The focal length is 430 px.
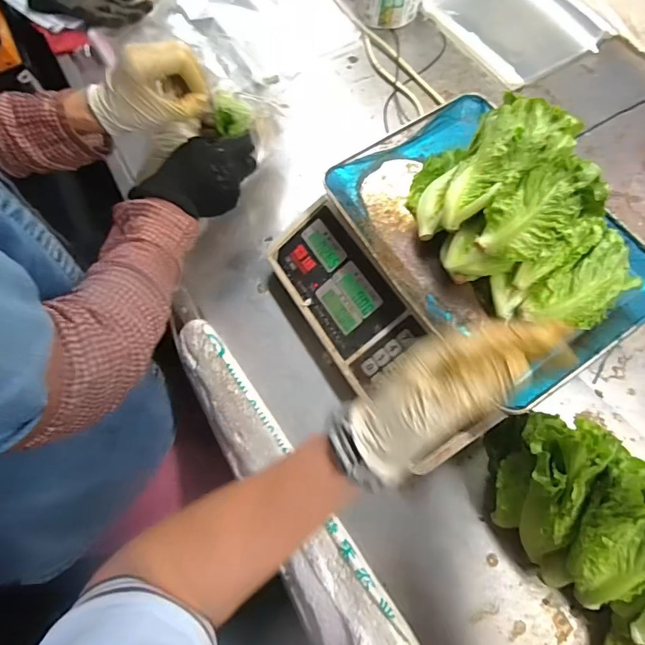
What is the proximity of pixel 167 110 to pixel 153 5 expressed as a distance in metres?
0.44

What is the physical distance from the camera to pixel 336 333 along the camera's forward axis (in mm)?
491

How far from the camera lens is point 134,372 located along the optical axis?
0.36m

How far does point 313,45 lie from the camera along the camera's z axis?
68.8 centimetres

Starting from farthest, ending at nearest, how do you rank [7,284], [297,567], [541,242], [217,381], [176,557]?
[217,381] → [297,567] → [541,242] → [176,557] → [7,284]

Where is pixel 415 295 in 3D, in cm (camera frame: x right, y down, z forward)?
(9.6, -2.9, 43.5)

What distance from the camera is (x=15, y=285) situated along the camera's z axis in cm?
25.7

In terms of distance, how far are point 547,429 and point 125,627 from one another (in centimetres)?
34.6

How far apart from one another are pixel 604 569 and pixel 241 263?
501 millimetres

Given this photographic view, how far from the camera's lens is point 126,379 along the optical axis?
1.144 ft

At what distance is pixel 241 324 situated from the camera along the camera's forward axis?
0.55 m

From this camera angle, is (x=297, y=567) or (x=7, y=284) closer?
(x=7, y=284)

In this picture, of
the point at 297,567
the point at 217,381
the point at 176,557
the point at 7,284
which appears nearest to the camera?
the point at 7,284

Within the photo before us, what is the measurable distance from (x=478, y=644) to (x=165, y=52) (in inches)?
24.75

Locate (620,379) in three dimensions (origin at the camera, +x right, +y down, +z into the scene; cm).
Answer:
(35.0, 6.6, 49.0)

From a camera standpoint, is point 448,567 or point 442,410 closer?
point 442,410

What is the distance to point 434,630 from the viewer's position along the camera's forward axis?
441 millimetres

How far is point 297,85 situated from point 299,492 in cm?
62.3

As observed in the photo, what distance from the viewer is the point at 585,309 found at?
0.38 metres

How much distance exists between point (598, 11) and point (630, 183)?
33.2 cm

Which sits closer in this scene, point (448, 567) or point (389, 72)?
point (448, 567)

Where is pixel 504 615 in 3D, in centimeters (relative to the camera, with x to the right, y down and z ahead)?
(17.7, 28.1, 43.1)

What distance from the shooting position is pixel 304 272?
0.52m
